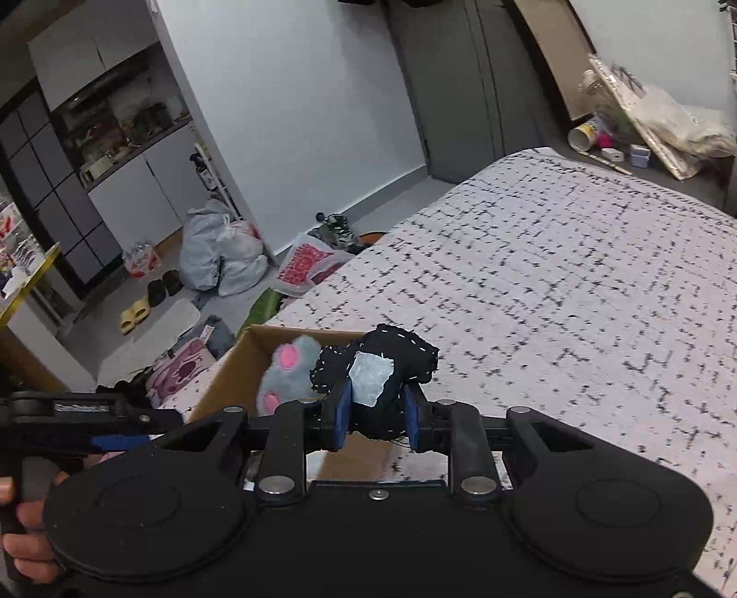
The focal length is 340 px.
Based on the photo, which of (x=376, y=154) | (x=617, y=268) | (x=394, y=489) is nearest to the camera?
(x=394, y=489)

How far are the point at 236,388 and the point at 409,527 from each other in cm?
30.8

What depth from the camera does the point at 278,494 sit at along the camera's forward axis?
5.3 cm

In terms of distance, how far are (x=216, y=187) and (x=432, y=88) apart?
1085mm

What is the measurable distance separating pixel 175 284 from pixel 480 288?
66.86 inches

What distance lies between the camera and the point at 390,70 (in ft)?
4.293

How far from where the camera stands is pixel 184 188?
2028 mm

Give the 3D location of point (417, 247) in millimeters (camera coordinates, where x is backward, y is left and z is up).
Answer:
(-487, -56, 81)

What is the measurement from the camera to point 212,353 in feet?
3.770

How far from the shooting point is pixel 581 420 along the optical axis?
0.243m

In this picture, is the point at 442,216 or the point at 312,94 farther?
the point at 312,94

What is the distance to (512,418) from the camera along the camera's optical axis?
0.276 feet

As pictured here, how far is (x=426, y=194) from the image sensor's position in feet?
5.149

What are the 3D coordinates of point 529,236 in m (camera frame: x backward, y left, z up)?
(-0.433, -0.205, 0.092)

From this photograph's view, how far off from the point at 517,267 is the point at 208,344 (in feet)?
3.812

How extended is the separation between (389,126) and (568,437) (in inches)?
64.02

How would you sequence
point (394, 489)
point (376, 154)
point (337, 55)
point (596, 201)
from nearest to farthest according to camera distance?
point (394, 489) < point (596, 201) < point (337, 55) < point (376, 154)

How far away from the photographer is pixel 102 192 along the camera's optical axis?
1.647 meters

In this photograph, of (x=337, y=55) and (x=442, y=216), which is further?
(x=337, y=55)

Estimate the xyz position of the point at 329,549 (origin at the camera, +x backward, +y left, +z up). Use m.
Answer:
(-0.042, 0.007, -0.037)

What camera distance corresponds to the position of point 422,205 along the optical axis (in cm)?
151.1

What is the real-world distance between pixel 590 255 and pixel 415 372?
1.203 ft

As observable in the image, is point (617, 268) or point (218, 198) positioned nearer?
point (617, 268)
